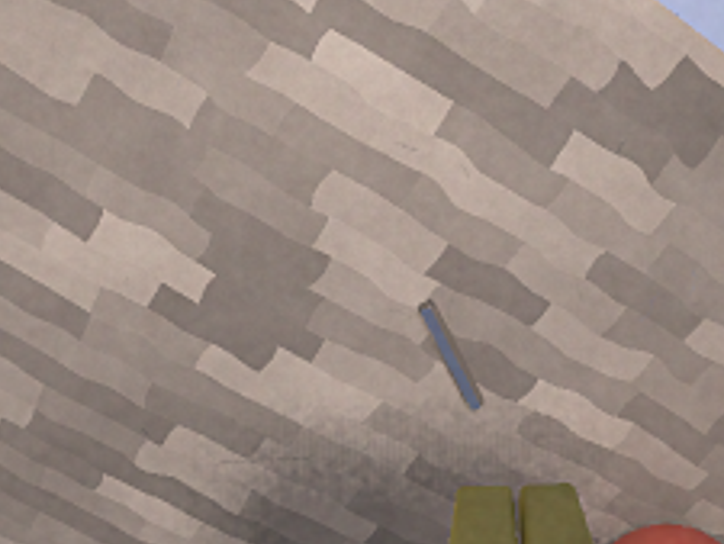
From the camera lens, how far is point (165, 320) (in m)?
0.242

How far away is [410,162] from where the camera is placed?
0.716ft

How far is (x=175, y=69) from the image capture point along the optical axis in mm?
210

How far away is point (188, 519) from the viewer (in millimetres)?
277

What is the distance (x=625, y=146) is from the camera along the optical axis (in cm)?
21.4

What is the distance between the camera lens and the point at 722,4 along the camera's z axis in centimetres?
19.6

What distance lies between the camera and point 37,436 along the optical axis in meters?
0.264
